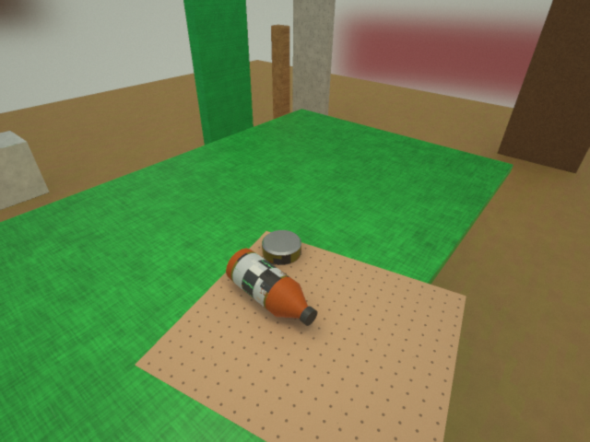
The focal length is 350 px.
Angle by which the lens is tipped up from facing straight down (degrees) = 55
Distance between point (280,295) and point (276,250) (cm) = 15
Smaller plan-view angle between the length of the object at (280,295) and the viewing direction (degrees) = 46
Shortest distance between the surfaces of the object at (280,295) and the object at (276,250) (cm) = 3
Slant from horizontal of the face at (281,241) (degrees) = 0
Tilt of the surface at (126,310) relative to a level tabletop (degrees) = 0
